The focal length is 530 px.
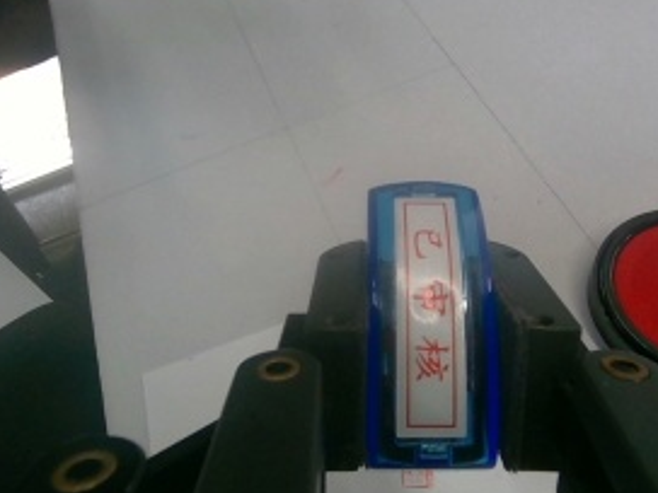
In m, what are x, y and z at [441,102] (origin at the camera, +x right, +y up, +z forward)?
(0.055, 0.071, 0.255)

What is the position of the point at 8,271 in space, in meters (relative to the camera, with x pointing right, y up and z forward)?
(-0.173, -0.014, 0.299)

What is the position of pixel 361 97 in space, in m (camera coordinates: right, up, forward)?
(0.017, 0.075, 0.266)

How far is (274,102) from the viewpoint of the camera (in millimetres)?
276

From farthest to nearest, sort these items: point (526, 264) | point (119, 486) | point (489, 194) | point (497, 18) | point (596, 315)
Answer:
point (497, 18), point (489, 194), point (596, 315), point (526, 264), point (119, 486)

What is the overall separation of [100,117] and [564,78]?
242 mm

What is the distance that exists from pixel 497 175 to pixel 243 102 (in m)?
0.137

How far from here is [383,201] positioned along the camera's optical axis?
0.313ft

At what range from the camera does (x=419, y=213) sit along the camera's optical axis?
92mm

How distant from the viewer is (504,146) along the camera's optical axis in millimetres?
235

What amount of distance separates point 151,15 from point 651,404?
351mm

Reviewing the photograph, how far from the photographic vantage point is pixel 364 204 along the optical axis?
0.232 metres

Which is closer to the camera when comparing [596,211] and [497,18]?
[596,211]

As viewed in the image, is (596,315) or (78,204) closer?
(596,315)

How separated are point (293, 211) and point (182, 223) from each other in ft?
0.170

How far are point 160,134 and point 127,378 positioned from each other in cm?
12.9

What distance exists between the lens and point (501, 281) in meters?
0.085

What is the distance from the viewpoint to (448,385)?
80 mm

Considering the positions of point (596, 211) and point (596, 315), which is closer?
point (596, 315)

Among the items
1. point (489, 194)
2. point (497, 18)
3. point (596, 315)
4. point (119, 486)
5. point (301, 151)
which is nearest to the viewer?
point (119, 486)

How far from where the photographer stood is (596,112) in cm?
23.5

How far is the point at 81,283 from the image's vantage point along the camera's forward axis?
11.34 inches

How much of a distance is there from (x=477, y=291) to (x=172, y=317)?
0.164 metres
